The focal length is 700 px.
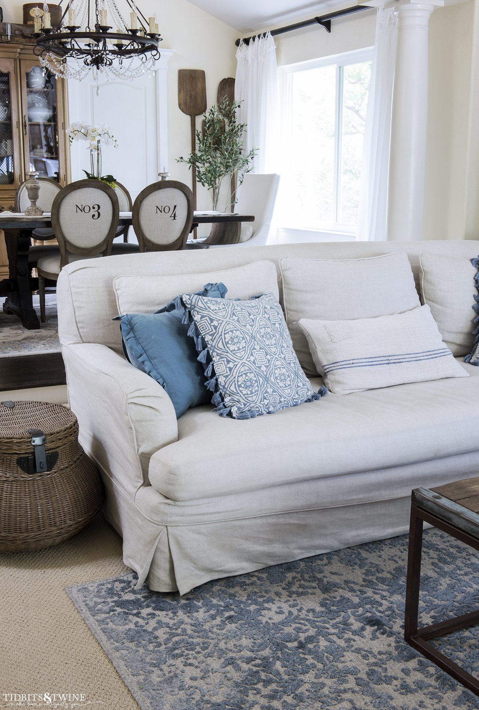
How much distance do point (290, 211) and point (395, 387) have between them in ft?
15.0

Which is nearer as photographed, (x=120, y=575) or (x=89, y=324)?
(x=120, y=575)

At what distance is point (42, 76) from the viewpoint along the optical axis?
20.8ft

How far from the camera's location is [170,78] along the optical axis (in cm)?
690

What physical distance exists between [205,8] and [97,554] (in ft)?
19.9

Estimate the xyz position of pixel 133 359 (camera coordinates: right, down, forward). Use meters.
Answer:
(-0.33, 0.01, 2.20)

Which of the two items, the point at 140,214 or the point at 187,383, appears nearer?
the point at 187,383

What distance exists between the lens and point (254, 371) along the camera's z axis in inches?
87.5

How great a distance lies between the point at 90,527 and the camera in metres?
2.38

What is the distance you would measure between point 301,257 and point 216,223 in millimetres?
2790

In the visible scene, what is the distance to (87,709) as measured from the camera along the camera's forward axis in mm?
1532

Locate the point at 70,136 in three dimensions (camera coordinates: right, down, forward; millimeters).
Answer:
(-1301, -1678, 5402)

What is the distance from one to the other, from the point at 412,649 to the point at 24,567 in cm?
115

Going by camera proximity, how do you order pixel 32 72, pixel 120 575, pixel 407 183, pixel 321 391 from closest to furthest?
pixel 120 575 < pixel 321 391 < pixel 407 183 < pixel 32 72

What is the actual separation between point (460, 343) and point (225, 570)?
1504mm

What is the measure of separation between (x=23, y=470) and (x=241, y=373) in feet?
2.38

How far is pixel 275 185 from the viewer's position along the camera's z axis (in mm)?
5367

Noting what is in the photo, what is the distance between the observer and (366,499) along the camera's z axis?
7.11ft

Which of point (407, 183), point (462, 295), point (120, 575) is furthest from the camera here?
point (407, 183)

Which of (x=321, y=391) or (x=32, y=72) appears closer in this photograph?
(x=321, y=391)

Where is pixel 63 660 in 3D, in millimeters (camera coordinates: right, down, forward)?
(-422, 734, 1688)

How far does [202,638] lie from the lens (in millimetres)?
1771

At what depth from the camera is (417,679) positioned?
1621mm
